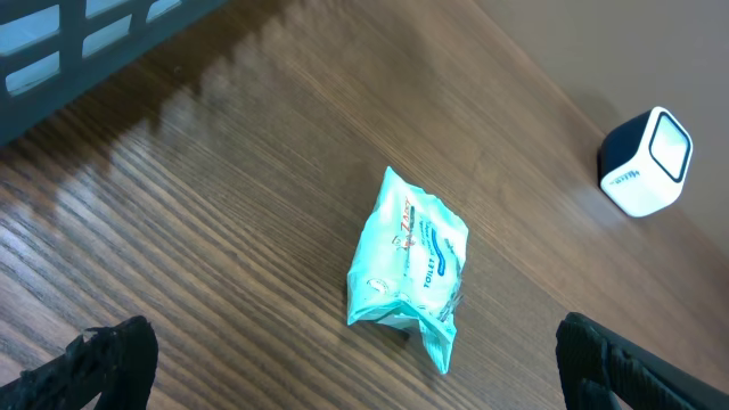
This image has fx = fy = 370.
Euclidean distance, fingertips → the teal packet at (403, 277)? 118 millimetres.
